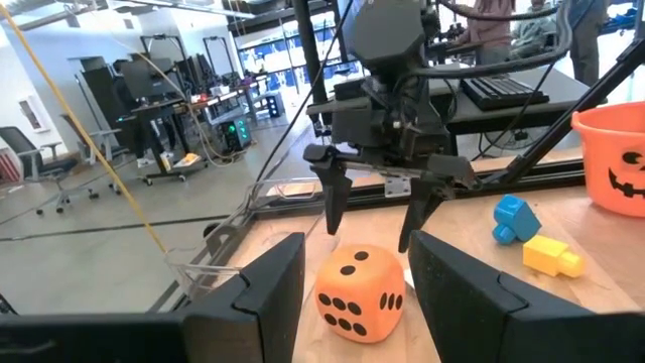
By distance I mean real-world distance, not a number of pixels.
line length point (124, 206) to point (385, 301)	416 centimetres.
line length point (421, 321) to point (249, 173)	364 centimetres.
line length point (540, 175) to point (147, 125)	436 centimetres.
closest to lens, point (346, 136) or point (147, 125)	Point (346, 136).
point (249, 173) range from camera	386 centimetres.
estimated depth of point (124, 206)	374 centimetres.
